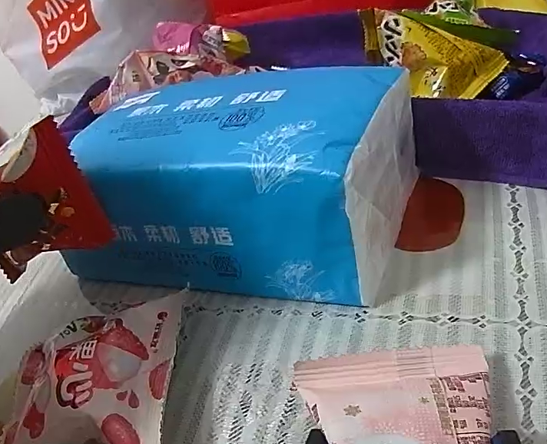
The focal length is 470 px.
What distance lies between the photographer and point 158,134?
0.180m

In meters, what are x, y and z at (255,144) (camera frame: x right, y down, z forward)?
(-0.006, -0.025, 0.151)

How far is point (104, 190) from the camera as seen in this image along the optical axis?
0.180 m

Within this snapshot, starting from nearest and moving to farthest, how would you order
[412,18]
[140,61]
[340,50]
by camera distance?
[412,18]
[140,61]
[340,50]

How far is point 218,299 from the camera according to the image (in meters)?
0.184

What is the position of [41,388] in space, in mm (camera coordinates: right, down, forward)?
(-86, 51, 146)

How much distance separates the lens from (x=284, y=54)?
1.344 ft

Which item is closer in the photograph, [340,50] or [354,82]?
[354,82]

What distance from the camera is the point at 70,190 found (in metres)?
0.169

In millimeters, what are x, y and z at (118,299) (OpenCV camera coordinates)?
(-71, 31, 204)

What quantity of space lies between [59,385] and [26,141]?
0.281 feet

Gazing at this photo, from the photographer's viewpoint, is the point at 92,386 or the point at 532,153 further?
the point at 532,153

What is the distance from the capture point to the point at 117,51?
1.481 ft

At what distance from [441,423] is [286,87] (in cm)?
13.4

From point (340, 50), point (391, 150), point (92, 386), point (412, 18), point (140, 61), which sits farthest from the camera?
point (340, 50)

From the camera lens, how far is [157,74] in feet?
0.970

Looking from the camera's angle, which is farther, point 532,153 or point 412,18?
point 412,18

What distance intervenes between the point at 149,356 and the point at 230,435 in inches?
1.65

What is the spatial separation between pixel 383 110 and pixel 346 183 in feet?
0.136

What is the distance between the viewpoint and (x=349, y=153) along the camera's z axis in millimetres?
138

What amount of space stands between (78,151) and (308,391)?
152 millimetres

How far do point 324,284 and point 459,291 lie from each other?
0.047 meters

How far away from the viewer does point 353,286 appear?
15.5cm
